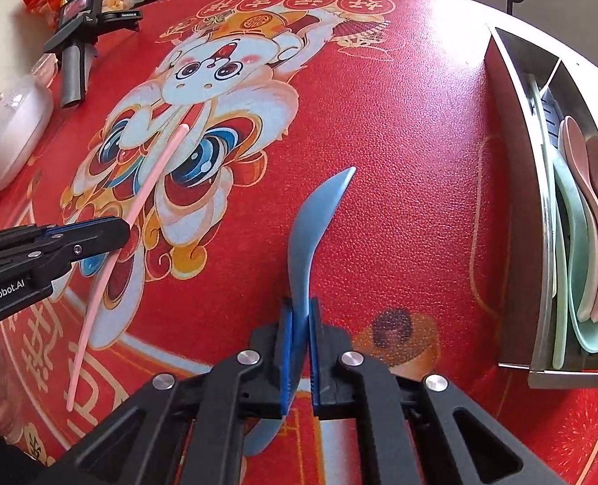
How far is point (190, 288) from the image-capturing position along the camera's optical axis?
5.71 inches

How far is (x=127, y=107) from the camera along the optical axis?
0.222 meters

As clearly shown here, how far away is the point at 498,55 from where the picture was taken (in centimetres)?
13.6

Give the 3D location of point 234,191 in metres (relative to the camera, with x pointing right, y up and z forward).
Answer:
(-0.039, 0.030, 0.162)

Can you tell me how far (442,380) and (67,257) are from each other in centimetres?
16.6

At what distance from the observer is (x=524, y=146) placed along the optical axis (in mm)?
110

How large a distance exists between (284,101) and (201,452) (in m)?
0.204

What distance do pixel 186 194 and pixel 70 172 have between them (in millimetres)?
173

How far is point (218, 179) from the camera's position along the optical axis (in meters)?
0.167

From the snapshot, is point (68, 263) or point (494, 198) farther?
point (494, 198)

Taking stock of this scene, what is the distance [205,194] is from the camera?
0.540 feet

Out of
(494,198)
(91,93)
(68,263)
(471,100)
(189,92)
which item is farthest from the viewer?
(91,93)

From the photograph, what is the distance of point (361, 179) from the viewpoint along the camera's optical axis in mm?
152

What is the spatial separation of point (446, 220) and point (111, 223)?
0.625 feet

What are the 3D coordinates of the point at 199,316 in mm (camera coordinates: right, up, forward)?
(-54, -40, 139)

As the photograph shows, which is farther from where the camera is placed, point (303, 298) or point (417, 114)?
point (417, 114)

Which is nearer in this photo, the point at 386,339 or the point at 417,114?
the point at 386,339

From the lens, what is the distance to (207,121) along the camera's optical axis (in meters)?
0.188

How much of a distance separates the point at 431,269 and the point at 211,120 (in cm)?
18.2

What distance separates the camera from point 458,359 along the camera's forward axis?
0.112 meters

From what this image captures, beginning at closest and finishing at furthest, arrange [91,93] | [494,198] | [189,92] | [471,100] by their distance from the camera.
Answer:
[494,198]
[471,100]
[189,92]
[91,93]

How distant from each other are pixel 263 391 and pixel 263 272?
3.04 inches

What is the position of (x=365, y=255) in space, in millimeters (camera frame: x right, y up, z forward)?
(34, -6, 137)
